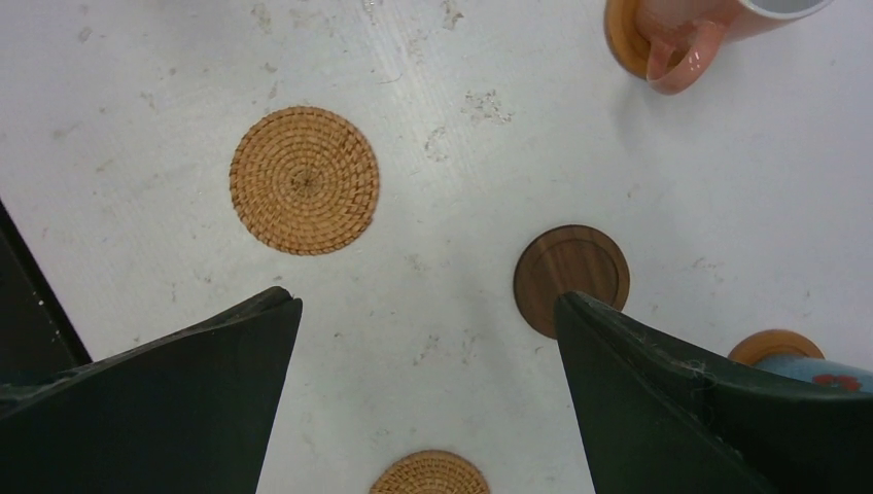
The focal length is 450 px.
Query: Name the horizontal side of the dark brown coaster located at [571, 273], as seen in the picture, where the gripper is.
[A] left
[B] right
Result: A
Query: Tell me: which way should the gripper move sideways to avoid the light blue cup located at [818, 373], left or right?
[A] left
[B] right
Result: A
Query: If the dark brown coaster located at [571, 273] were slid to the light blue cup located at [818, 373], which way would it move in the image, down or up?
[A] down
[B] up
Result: A
